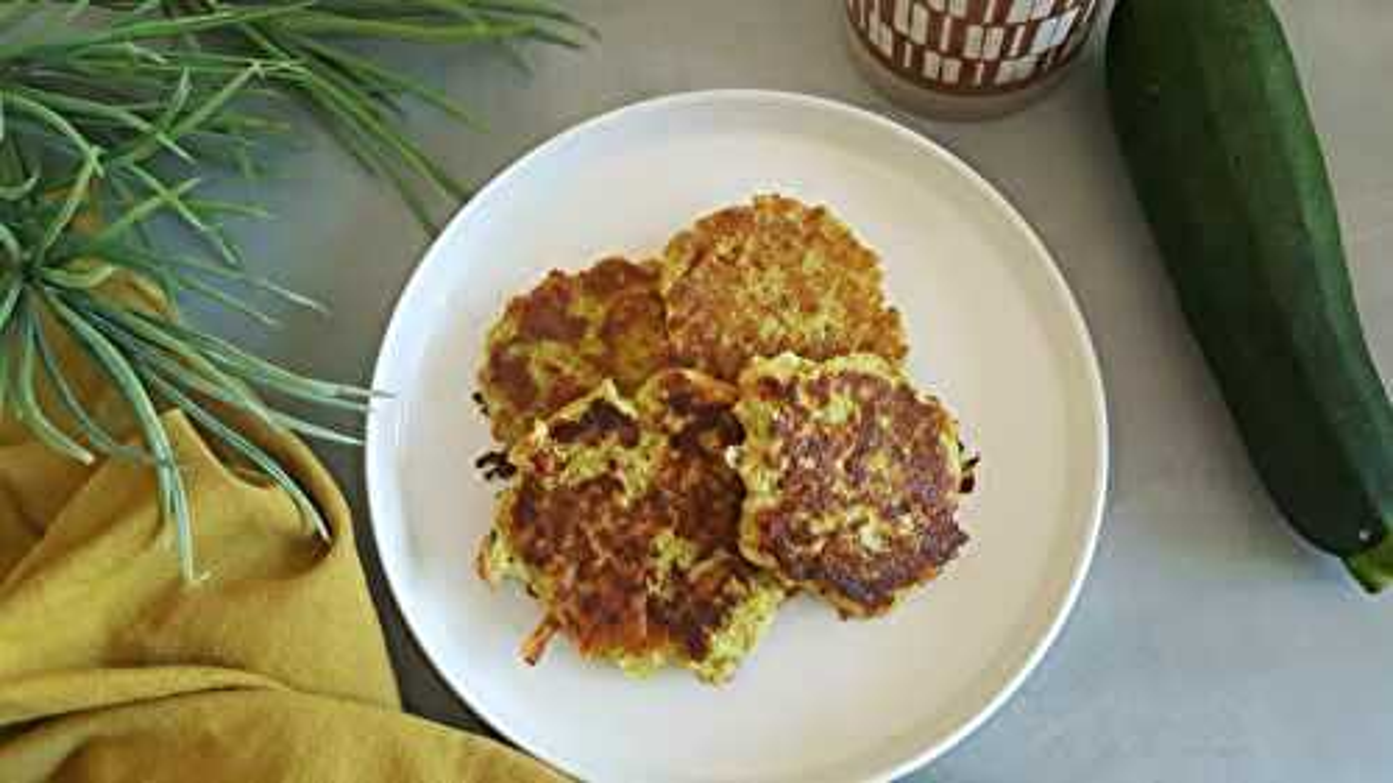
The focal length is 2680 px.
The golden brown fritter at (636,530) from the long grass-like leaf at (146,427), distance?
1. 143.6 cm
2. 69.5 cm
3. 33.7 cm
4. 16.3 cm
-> 4
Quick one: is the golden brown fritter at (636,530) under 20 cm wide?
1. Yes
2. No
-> 1
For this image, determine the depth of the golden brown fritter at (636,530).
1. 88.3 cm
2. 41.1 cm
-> 1
